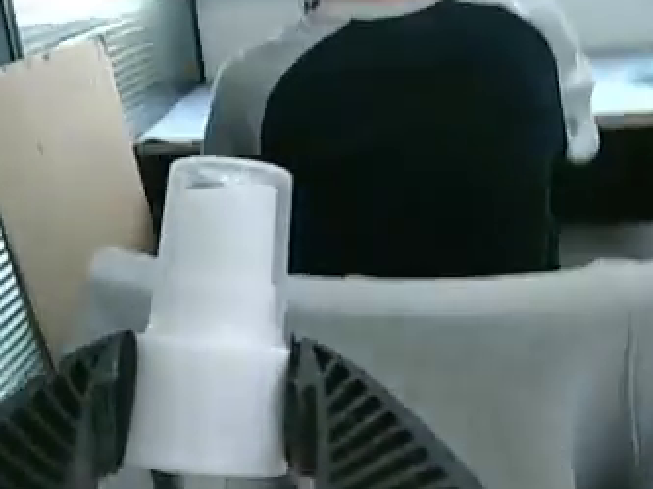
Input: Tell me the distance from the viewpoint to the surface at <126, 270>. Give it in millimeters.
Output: The distance between the lens and the surface at <126, 270> is 630 millimeters.
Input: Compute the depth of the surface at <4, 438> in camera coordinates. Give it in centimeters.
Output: The camera sees the surface at <4, 438> at a depth of 10 centimeters.
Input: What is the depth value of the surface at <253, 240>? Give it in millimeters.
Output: The distance from the camera to the surface at <253, 240> is 141 millimeters.
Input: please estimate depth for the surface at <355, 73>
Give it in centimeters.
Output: The camera sees the surface at <355, 73> at a depth of 85 centimeters.
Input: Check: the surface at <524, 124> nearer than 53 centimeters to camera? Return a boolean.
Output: False
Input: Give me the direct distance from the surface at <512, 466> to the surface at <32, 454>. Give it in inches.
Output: The surface at <32, 454> lies at a distance from the surface at <512, 466> of about 23 inches.
